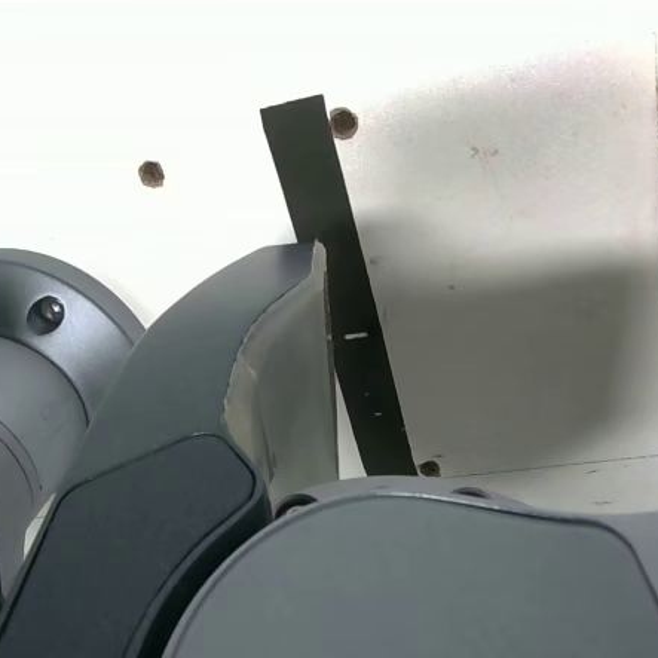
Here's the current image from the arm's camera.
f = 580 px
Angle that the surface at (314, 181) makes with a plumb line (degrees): 90
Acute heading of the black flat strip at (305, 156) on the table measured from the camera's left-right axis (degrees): 75
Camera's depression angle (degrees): 61
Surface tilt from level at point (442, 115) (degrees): 0
